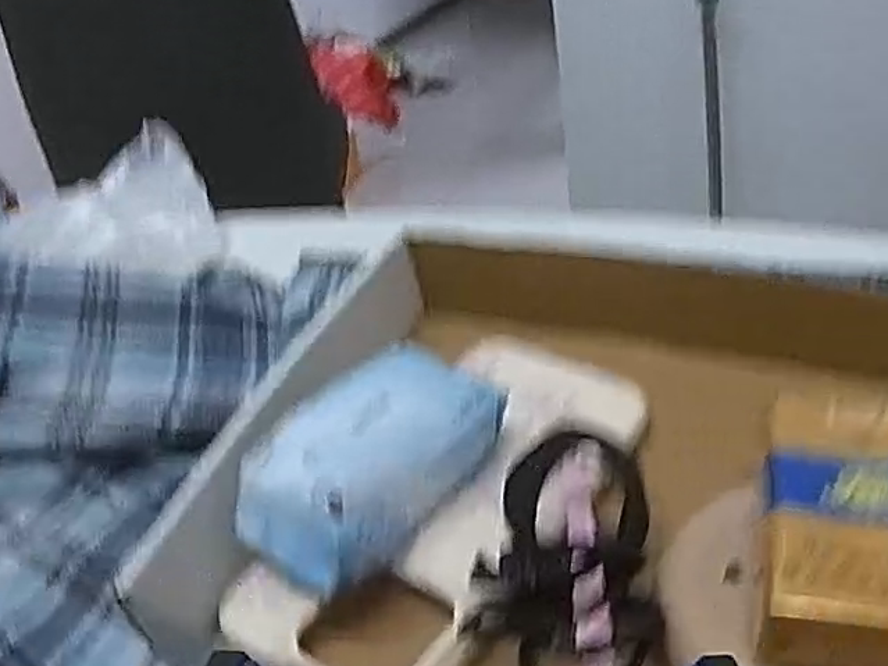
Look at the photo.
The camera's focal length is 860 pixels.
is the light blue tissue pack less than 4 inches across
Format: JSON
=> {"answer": true}
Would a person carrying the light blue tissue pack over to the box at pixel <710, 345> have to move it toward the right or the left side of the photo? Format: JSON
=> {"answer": "right"}
